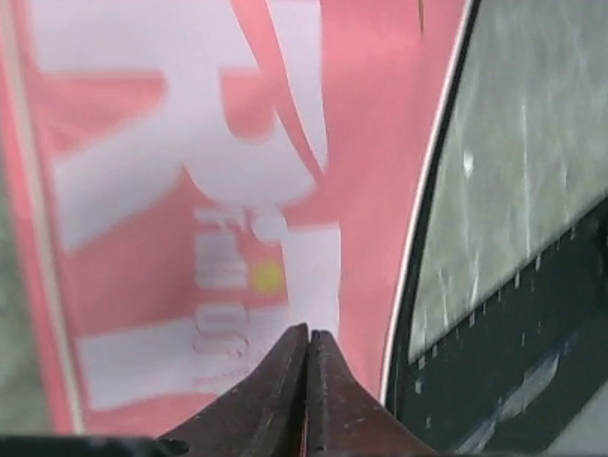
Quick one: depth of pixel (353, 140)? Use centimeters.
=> 24.8 centimeters.
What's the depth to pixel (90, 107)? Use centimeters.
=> 20.7 centimeters.
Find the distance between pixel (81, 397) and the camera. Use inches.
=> 8.4 inches.
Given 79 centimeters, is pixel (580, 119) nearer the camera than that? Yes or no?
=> Yes.
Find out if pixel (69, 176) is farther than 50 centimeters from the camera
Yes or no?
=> No.
